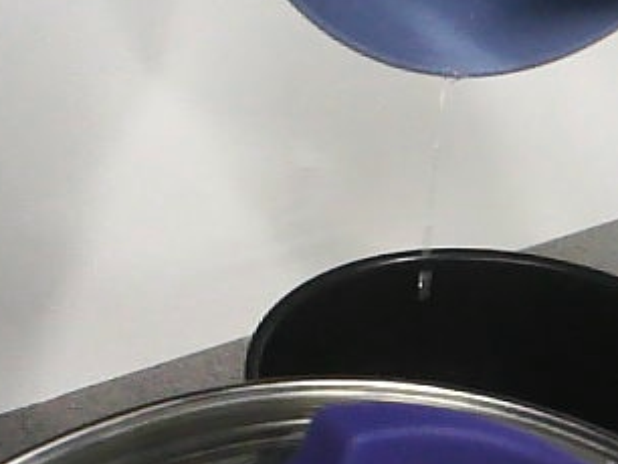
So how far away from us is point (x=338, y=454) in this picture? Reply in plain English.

The estimated depth of point (x=338, y=454) from the camera is 97 mm.

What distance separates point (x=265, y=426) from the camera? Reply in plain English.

The camera sees point (x=265, y=426) at a depth of 176 mm.

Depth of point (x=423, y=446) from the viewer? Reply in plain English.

The z-distance from the camera to point (x=423, y=446) is 97 mm.

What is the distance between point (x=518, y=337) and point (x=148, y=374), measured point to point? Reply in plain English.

The vector from point (x=518, y=337) to point (x=148, y=374) has a length of 226 mm.

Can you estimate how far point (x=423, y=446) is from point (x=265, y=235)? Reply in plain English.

The straight-line distance between point (x=265, y=235) and point (x=423, y=446) is 460 mm.

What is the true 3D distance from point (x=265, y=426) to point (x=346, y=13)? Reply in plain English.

The segment joining point (x=265, y=426) and point (x=346, y=13) has a length of 155 mm.

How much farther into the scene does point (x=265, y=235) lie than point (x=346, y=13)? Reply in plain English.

Subtracting the depth of point (x=346, y=13) from that of point (x=265, y=235) gives 260 mm.

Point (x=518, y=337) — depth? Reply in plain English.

Relative to the camera, point (x=518, y=337) sits at a depth of 395 mm.

